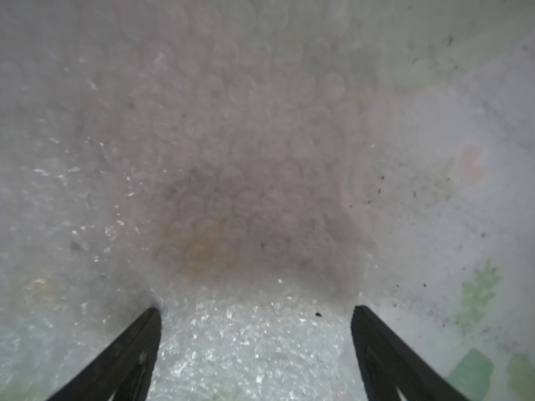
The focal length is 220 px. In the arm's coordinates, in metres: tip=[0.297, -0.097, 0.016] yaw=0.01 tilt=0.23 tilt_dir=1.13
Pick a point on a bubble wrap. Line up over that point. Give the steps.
Bubble wrap: pixel (161, 131)
Where the gripper would land: (259, 311)
Offset right in the picture ≈ -0.034 m
Offset up in the picture ≈ 0.073 m
Picture right, in the arm's axes = (cos(yaw), sin(yaw)) = (cos(0.01), sin(0.01)) = (1.000, 0.010)
Picture up, in the arm's axes = (-sin(yaw), cos(yaw)) = (-0.010, 1.000)
Move = offset right × picture right + offset up × picture up = -0.034 × (1.000, 0.010) + 0.073 × (-0.010, 1.000) = (-0.035, 0.073) m
New position = tip + move = (0.297, -0.097) + (-0.035, 0.073) = (0.262, -0.024) m
Length of the move = √((-0.035)² + 0.073²) = 0.081 m
Lined up before the move (within 0.02 m)? 0.081 ≥ 0.02, so no
